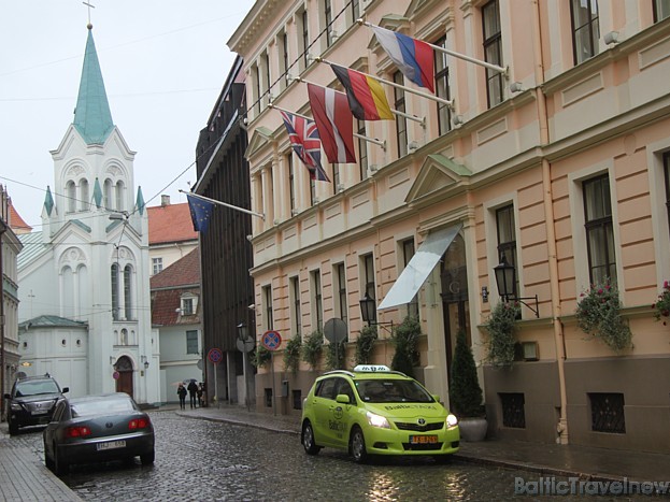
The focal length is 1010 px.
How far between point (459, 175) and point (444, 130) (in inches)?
82.3

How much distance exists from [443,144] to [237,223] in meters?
23.2

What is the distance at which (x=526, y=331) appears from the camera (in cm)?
1933

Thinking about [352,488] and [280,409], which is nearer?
[352,488]

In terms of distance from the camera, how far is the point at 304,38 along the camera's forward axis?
109 ft

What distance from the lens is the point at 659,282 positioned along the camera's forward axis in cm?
1562

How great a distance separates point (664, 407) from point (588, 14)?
6.93 meters

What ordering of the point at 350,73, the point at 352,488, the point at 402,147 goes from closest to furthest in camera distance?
the point at 352,488 → the point at 350,73 → the point at 402,147

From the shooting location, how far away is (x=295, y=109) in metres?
33.4

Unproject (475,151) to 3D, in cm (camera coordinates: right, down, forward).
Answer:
(297, -211, 2131)

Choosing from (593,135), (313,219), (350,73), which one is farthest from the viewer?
(313,219)

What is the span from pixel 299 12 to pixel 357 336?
38.3ft

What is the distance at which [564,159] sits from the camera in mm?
18199

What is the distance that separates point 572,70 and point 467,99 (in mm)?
4261

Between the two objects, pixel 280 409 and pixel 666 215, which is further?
pixel 280 409

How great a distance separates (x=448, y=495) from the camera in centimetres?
1269

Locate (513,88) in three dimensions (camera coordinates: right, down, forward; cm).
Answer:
(341, -310, 1934)

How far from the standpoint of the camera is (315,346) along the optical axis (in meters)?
31.1

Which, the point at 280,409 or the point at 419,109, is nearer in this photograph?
the point at 419,109

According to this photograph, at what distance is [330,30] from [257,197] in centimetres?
960

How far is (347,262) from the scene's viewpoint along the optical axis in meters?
29.1

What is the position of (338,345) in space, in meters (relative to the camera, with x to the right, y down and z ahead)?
(0.09, 2.51, 26.86)

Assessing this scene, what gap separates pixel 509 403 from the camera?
2009 cm
